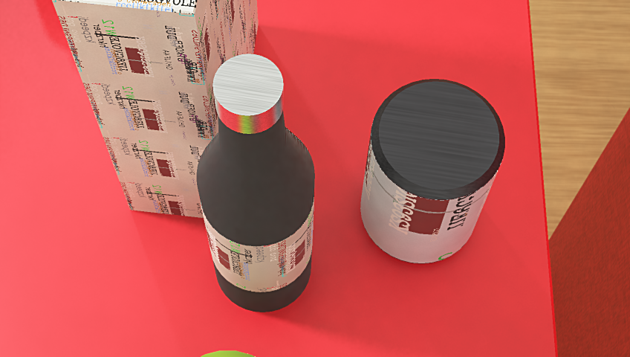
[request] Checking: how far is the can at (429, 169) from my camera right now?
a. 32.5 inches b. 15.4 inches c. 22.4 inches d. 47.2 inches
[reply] c. 22.4 inches
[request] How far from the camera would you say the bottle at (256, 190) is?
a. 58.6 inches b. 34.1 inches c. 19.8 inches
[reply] c. 19.8 inches
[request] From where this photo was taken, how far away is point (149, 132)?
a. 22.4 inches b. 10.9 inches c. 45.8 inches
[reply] a. 22.4 inches
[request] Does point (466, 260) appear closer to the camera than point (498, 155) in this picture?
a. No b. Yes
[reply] a. No
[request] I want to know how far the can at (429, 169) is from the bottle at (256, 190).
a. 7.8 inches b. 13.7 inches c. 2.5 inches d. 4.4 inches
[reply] d. 4.4 inches
